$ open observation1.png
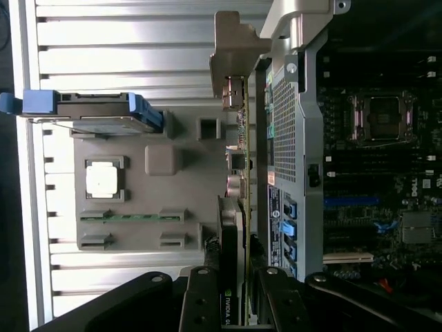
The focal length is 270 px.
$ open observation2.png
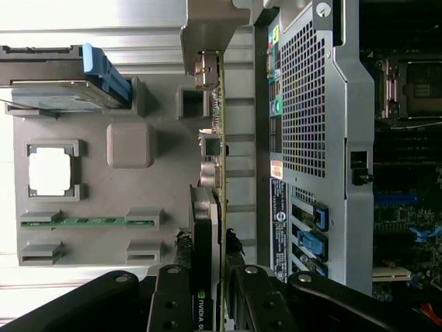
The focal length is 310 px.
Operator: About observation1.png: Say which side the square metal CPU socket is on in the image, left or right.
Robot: right
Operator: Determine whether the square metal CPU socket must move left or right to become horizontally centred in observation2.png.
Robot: right
